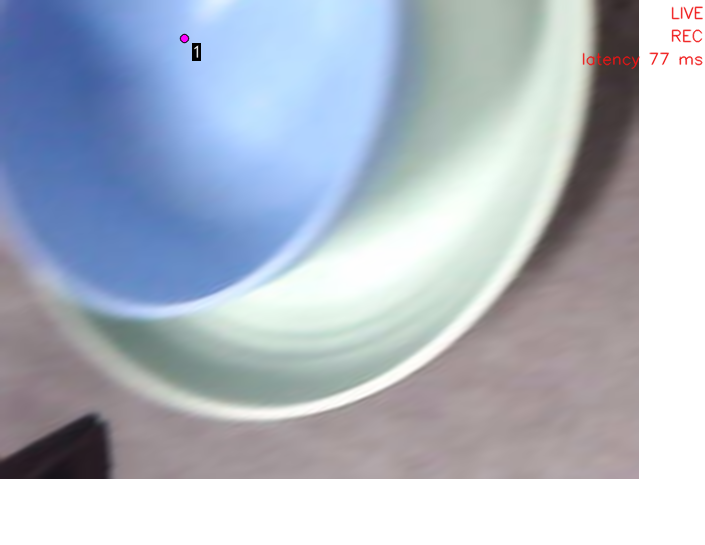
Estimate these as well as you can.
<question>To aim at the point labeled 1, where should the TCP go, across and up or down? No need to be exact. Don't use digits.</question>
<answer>left by eighty-three millimetres, then up by twenty-six millimetres</answer>
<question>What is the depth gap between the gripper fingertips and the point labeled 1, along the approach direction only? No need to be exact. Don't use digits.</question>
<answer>one hundred ninety-two millimetres</answer>
